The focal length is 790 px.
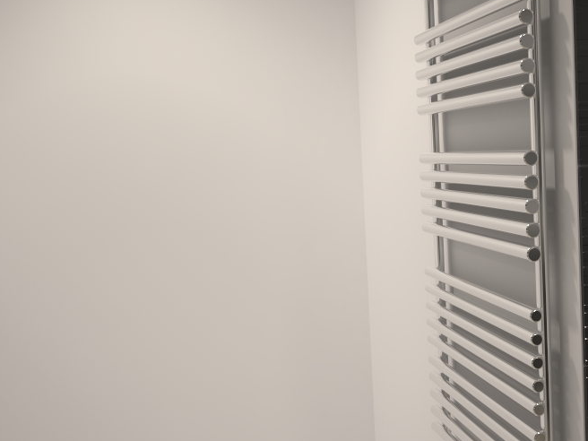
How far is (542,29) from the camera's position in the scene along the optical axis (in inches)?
45.2

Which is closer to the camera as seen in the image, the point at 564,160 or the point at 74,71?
the point at 564,160

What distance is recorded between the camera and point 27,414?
215 centimetres

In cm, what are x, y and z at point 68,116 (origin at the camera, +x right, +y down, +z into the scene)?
(-60, -28, 211)

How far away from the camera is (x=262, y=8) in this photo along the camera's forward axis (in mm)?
2170

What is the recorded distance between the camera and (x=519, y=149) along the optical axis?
4.11ft

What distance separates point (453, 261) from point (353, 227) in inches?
27.4

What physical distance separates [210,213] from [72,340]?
1.64 feet

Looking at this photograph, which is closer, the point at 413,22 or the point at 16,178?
the point at 413,22

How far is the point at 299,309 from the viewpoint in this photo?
2.25 meters

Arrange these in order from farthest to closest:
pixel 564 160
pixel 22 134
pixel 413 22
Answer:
pixel 22 134
pixel 413 22
pixel 564 160

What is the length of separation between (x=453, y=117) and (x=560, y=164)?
0.43 metres

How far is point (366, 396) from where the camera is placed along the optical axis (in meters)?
2.30

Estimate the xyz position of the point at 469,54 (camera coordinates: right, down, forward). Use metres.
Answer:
(0.29, -0.27, 1.30)

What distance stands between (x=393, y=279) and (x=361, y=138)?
45cm

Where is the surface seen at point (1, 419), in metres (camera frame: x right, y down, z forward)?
(-0.78, 0.53, 2.14)

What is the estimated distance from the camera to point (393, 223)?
198 cm

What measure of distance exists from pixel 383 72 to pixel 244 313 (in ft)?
2.52

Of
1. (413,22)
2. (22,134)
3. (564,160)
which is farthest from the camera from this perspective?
(22,134)

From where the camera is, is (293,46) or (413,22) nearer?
(413,22)

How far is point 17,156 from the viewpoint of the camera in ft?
6.88

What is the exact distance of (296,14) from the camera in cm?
219

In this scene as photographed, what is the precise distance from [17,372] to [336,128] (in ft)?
3.56
